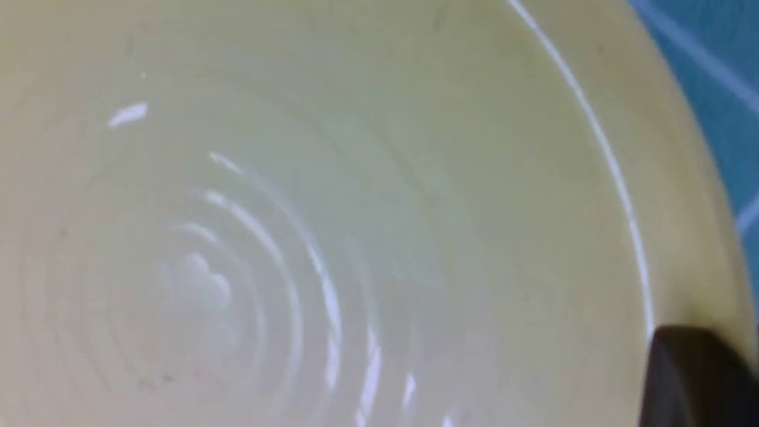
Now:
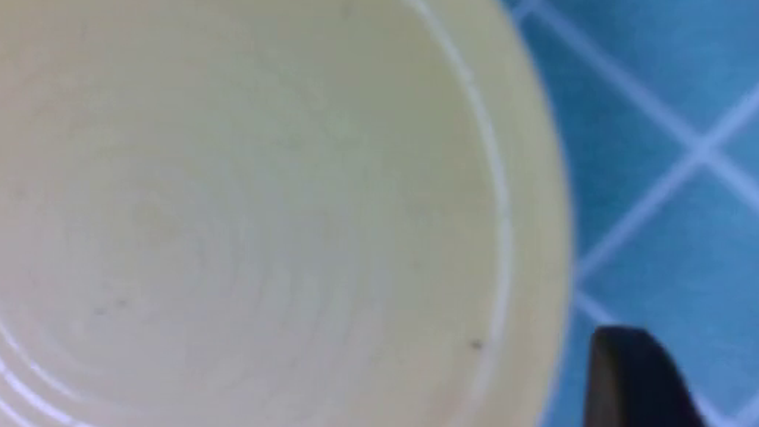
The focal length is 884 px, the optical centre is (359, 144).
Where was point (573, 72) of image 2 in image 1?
[678, 72]
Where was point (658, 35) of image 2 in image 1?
out of view
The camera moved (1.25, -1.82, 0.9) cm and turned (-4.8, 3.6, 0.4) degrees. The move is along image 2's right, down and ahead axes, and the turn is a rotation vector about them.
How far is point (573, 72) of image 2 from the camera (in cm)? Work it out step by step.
Same point in image 1: (678, 72)
Lens distortion: small
Corrected for the turn = (678, 72) rotated by (4.8, -3.6, -0.4) degrees = (619, -3)
Shift in y = -3 - 72 = -75 px
Pixels from centre = -3 - 144 = -147 px
Depth = (focal length * move down - pixels from centre * move ahead) / shift = (884 * (-1.82) - (-147) * 0.9) / (-75) = (-1608.88 - (-132.3)) / (-75) = -1476.58 / (-75) = 19.7 cm
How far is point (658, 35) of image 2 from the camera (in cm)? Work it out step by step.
Same point in image 1: out of view, so can't triangulate
Depth by eye ≈ 19.3 cm
